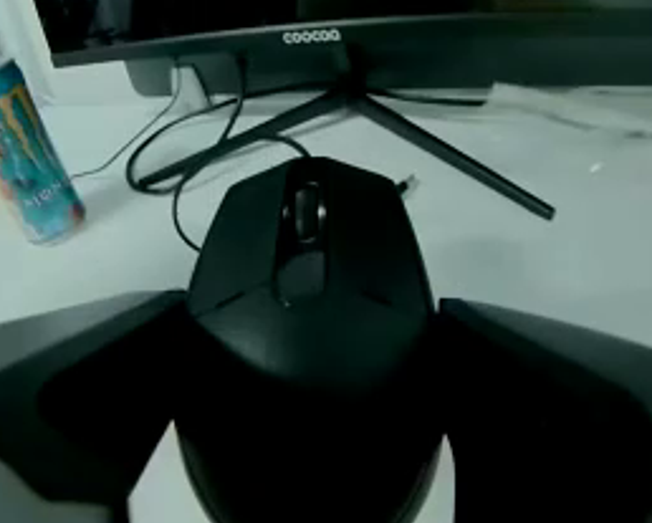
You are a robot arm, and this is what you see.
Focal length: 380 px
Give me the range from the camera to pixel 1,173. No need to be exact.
0.22 meters
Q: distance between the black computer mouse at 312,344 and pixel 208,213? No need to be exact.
0.21 meters
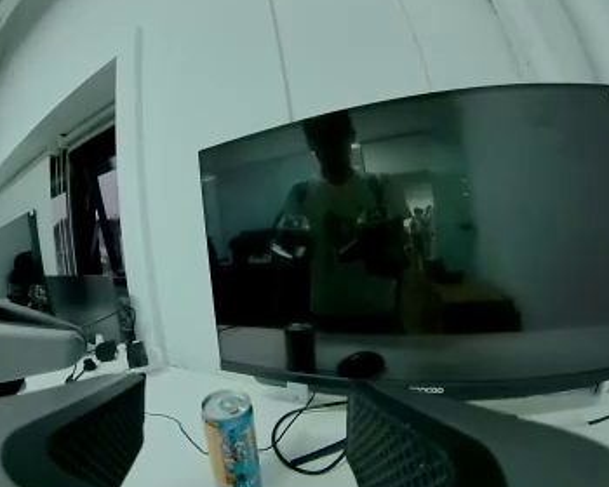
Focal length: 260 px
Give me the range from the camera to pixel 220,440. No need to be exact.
0.21 meters
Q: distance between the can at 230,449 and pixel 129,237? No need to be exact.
0.67 meters
